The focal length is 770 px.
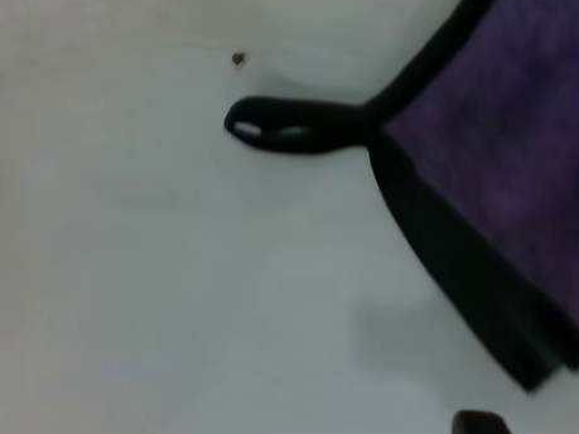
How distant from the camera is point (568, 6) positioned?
0.24 m

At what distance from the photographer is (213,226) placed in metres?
0.28

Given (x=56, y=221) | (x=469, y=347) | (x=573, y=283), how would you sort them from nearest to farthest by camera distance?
(x=573, y=283), (x=469, y=347), (x=56, y=221)

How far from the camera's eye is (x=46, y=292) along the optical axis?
0.960ft

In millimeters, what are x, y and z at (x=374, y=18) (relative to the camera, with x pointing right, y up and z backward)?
(28, 67, -262)

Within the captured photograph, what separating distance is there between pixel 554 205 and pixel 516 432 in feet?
0.27

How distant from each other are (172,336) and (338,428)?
70 mm

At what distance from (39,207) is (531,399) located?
19.0 centimetres

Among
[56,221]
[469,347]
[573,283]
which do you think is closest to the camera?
[573,283]

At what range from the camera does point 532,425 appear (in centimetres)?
26.1

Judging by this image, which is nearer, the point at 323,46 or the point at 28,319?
the point at 323,46

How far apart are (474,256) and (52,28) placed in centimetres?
16.9

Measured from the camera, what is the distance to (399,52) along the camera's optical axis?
0.26 m

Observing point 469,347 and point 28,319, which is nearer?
point 469,347

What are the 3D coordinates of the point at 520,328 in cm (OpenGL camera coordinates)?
(7.4, -3.6, -24.3)

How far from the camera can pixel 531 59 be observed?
244mm

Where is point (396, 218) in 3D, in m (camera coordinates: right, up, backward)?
(0.037, -0.001, -0.261)

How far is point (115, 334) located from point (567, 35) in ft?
0.62

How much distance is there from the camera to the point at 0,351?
0.979 feet

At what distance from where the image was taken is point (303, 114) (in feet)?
0.85

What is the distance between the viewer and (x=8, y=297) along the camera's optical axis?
0.970 feet

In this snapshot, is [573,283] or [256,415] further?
[256,415]

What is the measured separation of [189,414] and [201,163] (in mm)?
94
